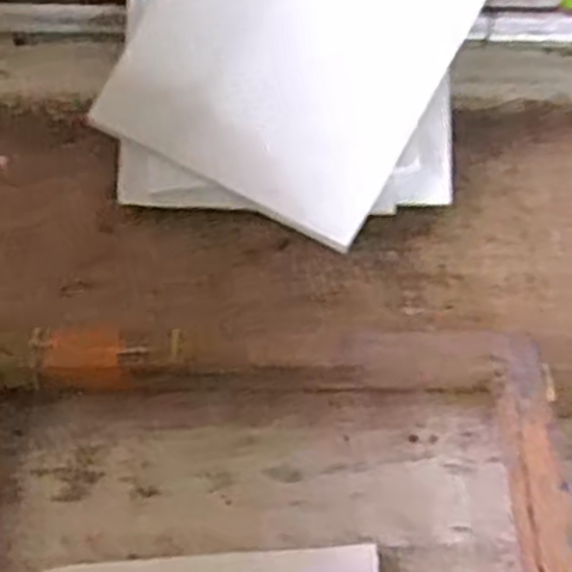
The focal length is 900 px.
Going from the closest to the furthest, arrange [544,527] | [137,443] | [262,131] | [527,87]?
[544,527] < [137,443] < [262,131] < [527,87]

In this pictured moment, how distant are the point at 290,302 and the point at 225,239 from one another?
0.246ft

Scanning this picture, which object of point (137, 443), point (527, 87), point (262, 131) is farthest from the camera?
point (527, 87)

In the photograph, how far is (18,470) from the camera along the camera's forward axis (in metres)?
0.594

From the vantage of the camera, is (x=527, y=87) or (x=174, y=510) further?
(x=527, y=87)

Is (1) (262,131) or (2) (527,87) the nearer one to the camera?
(1) (262,131)

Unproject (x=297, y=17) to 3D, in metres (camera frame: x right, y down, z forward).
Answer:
(0.009, -0.208, 0.688)

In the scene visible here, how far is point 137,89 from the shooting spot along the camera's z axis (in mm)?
679

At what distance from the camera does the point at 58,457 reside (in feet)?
1.982

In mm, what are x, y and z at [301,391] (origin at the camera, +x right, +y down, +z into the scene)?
(11, 73, 634)

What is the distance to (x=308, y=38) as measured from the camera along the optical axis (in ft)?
2.249

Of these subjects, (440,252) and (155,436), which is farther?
(440,252)

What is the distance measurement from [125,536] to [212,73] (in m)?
0.340

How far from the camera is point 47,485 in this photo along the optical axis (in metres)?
0.598

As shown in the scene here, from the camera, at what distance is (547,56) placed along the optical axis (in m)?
0.796

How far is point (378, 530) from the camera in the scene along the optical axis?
23.69 inches

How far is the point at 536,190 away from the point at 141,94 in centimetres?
32.3

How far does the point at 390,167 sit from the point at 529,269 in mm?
138

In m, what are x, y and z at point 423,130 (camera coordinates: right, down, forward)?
(0.104, -0.117, 0.671)

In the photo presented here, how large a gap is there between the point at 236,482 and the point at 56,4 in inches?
16.91

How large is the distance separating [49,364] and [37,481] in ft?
0.249

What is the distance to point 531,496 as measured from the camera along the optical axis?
57.1 cm

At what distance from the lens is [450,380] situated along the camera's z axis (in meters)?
0.629
